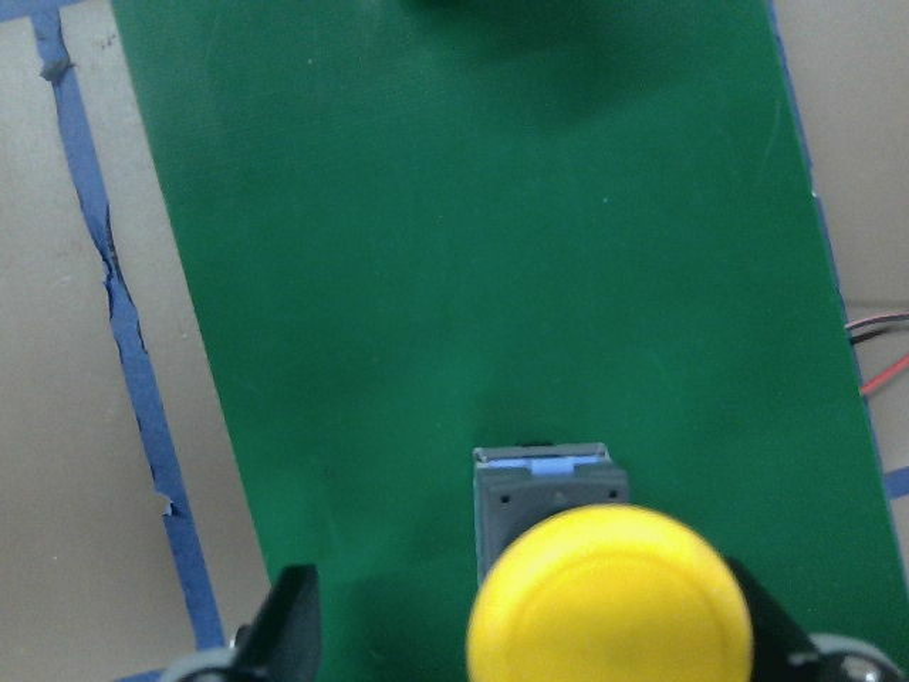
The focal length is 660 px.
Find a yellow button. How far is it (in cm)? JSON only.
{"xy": [611, 593], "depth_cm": 10.0}
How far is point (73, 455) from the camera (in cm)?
22.7
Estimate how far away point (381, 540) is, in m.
0.157
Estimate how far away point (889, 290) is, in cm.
23.2
